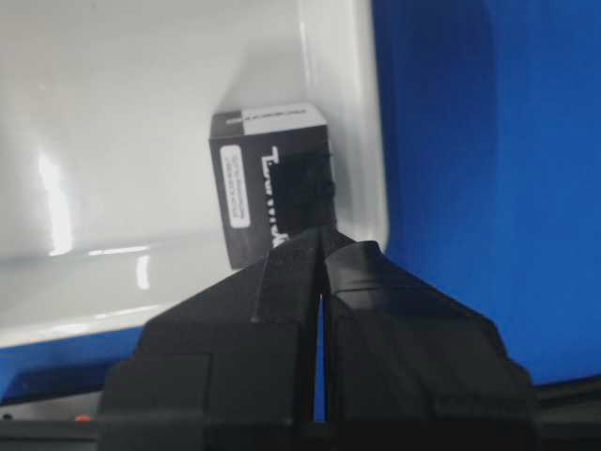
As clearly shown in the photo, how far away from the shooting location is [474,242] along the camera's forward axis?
32.2 centimetres

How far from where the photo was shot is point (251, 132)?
22.4 cm

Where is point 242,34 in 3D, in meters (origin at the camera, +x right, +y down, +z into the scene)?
(-0.024, -0.089, 0.272)

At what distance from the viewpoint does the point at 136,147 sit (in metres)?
0.29

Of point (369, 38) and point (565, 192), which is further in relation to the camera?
point (565, 192)

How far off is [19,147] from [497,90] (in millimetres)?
227

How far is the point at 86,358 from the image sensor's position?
328 millimetres

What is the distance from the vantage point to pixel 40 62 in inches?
10.61

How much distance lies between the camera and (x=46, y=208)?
294 mm

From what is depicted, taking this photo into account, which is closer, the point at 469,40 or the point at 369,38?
the point at 369,38

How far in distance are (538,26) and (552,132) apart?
52 mm

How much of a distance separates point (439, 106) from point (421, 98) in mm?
10

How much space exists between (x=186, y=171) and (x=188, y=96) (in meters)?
0.04

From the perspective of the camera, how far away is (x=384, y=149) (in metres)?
0.30

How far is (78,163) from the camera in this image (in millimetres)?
287

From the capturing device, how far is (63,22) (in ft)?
0.87

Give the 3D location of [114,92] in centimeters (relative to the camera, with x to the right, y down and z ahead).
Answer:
(-8.3, -6.4, 27.7)

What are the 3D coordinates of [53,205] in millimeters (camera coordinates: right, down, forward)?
(-117, -14, 294)

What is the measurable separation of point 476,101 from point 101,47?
6.93 inches

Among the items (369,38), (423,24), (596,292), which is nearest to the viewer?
(369,38)

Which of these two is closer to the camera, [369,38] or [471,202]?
[369,38]

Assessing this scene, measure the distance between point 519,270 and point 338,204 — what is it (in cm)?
12.5

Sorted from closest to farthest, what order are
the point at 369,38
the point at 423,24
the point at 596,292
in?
1. the point at 369,38
2. the point at 423,24
3. the point at 596,292
